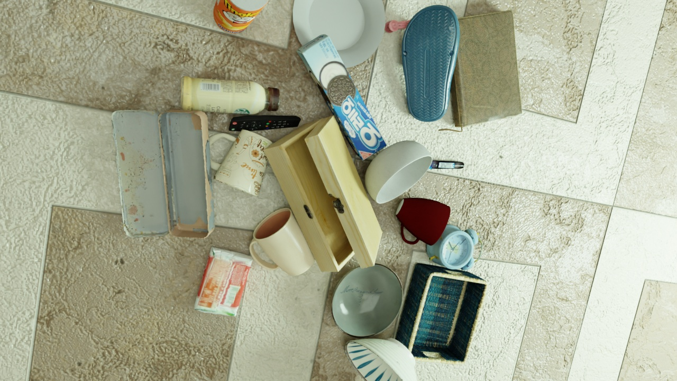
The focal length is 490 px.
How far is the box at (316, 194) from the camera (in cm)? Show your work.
Opposite edges: (299, 127), (363, 267)
True span ≈ 27.1 cm
Span in the image = √((363 - 299)² + (267 - 127)²) = 154 px
Distance = focal length · true span / span in the image = 490 · 27.1 / 154 = 86.2 cm
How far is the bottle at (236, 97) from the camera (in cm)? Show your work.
Opposite edges: (181, 93), (279, 100)
True span ≈ 16.5 cm
Span in the image = √((279 - 181)² + (100 - 93)²) = 98 px
Distance = focal length · true span / span in the image = 490 · 16.5 / 98 = 82.5 cm
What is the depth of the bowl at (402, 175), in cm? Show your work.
Opposite edges: (368, 193), (423, 146)
True span ≈ 13.6 cm
Span in the image = √((423 - 368)² + (193 - 146)²) = 72 px
Distance = focal length · true span / span in the image = 490 · 13.6 / 72 = 92.6 cm
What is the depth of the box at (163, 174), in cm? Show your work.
Opposite edges: (175, 110), (175, 236)
True span ≈ 20.7 cm
Span in the image = 236 - 110 = 126 px
Distance = focal length · true span / span in the image = 490 · 20.7 / 126 = 80.5 cm
